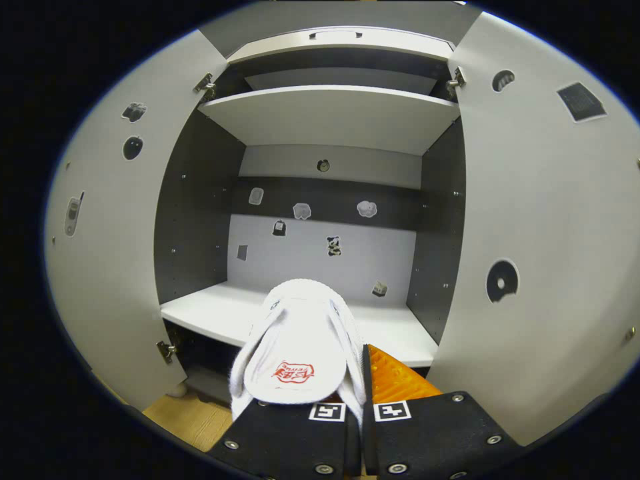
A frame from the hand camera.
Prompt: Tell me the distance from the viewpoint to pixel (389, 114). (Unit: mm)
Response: 319 mm

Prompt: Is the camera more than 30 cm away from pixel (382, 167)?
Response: Yep

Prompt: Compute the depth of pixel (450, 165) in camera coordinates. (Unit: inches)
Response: 11.6 in

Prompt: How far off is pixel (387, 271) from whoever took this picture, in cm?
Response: 50.2 cm

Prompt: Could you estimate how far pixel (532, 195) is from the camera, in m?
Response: 0.100 m

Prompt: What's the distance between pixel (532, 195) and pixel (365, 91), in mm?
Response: 300 mm

